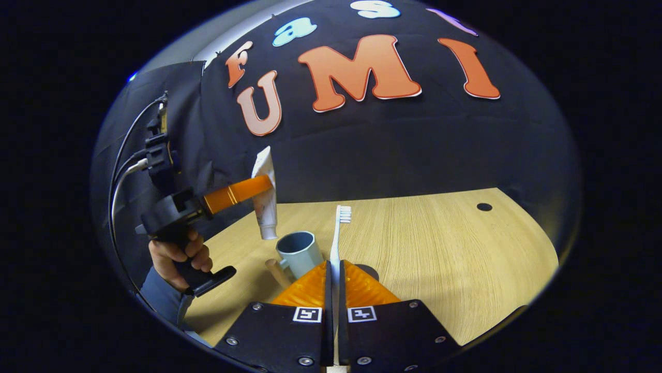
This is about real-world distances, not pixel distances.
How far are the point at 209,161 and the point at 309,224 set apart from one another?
770 millimetres

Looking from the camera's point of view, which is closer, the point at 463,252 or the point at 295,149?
the point at 463,252

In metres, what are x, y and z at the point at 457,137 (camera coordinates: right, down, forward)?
(0.403, -0.196, 0.399)

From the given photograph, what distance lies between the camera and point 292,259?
0.767 feet

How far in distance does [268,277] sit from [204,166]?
849 mm

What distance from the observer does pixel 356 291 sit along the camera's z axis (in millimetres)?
89

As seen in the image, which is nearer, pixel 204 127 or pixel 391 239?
pixel 391 239

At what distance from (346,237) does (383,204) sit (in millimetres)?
217

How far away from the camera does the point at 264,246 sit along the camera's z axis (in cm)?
43.2

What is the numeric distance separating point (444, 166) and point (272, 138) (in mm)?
691

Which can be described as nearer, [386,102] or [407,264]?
[407,264]

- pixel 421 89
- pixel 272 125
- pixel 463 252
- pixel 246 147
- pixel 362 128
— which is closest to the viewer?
pixel 463 252

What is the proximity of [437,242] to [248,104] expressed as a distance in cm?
91.5

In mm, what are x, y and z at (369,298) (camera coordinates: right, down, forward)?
(22, 74, 79)

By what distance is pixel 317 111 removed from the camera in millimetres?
534

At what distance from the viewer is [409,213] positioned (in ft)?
1.479

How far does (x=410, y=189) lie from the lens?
57.0cm

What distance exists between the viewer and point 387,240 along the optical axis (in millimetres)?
352

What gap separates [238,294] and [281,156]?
24.32 inches

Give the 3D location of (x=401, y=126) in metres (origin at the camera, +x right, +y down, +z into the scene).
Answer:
(0.220, -0.235, 0.462)

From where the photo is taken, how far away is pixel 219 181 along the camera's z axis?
2.671 feet

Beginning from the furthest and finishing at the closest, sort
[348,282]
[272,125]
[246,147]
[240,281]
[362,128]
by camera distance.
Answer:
[246,147] → [272,125] → [362,128] → [240,281] → [348,282]

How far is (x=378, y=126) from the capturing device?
1.621 feet
